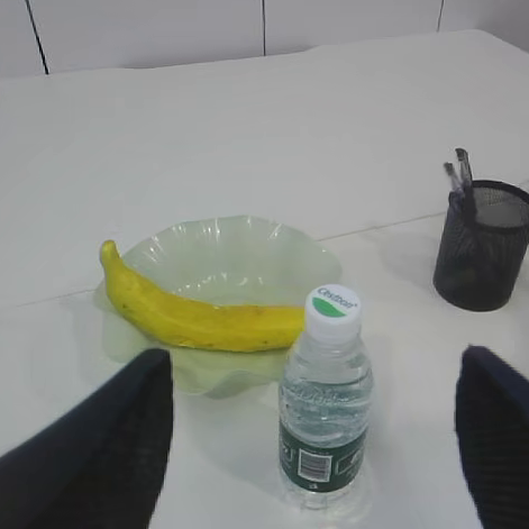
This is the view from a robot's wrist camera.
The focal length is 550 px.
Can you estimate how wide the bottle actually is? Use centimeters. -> 5.6 cm
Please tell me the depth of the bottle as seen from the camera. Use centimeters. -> 32.8 cm
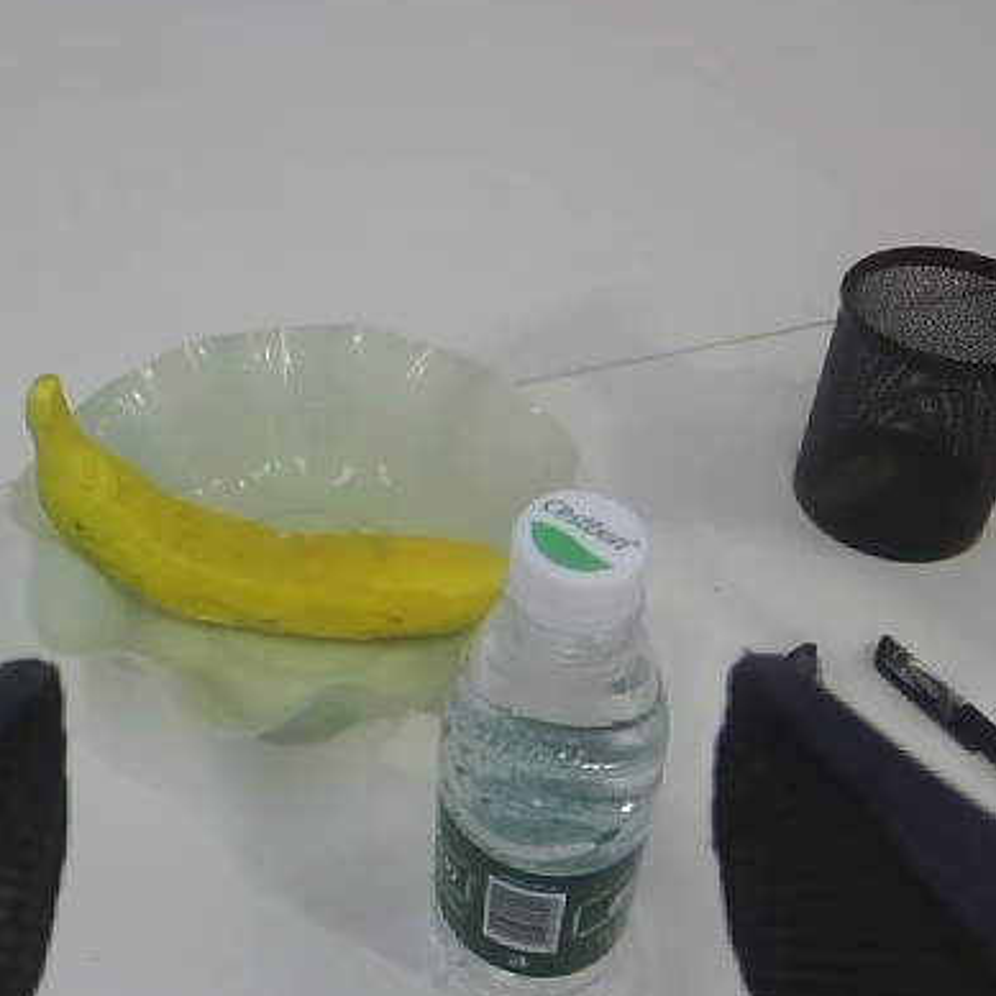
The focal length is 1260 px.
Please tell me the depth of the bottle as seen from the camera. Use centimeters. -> 31.8 cm
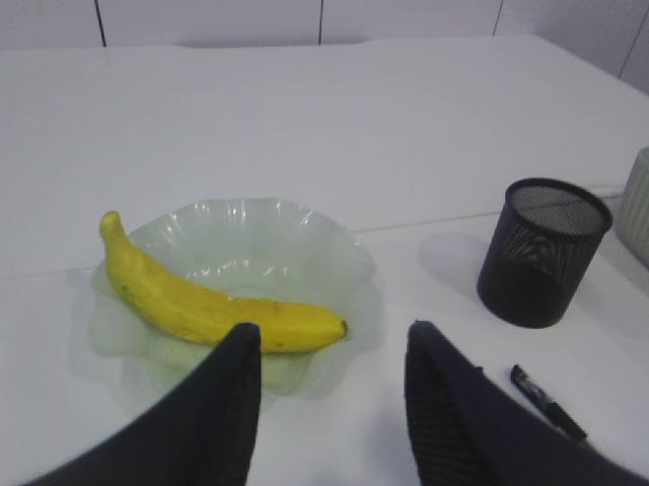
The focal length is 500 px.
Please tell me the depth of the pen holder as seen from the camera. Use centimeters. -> 39.5 cm
